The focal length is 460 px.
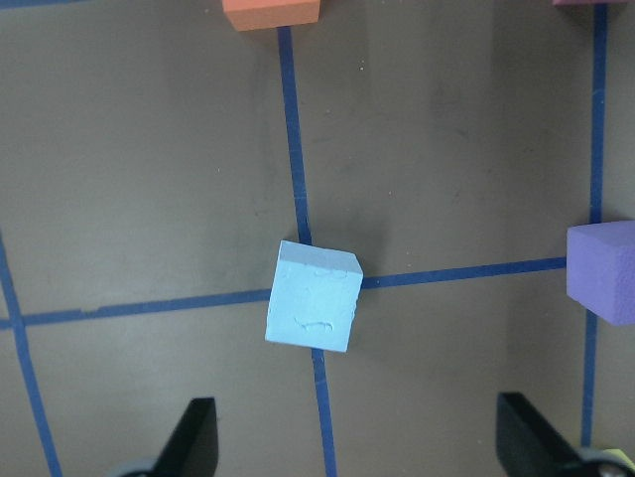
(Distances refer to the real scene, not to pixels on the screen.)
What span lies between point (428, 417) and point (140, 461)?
0.258 meters

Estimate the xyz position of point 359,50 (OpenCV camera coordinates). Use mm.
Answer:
(29, -137, 336)

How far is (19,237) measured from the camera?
0.359 m

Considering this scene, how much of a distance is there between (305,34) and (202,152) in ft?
0.374

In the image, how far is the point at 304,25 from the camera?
331 millimetres

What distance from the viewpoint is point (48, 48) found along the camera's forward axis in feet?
1.079

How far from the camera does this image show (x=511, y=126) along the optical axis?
351mm

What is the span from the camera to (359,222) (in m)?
0.365

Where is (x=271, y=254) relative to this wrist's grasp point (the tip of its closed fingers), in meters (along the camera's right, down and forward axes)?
(-0.050, -0.045, 0.209)

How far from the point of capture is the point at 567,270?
1.239ft

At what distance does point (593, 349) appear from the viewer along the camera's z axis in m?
0.397

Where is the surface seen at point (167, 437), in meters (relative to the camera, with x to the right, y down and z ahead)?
(-0.133, 0.174, 0.403)

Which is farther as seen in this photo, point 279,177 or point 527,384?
point 527,384

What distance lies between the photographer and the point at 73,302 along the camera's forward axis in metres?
0.372

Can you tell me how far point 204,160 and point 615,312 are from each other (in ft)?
1.034

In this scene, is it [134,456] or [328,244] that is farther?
[134,456]

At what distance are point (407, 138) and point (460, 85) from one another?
54mm

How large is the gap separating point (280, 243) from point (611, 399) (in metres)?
0.326

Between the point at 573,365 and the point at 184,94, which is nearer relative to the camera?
the point at 184,94

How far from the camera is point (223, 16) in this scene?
0.328m

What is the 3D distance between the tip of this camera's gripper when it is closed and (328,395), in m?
0.251

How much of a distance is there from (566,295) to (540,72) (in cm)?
18.1

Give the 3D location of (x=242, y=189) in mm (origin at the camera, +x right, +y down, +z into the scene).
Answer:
(-59, -38, 356)

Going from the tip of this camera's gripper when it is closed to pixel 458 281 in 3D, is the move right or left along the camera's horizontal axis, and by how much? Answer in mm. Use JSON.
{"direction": "right", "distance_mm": 102}

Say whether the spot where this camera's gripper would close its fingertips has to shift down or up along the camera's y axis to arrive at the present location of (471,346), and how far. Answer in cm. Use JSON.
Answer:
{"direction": "down", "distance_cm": 3.4}
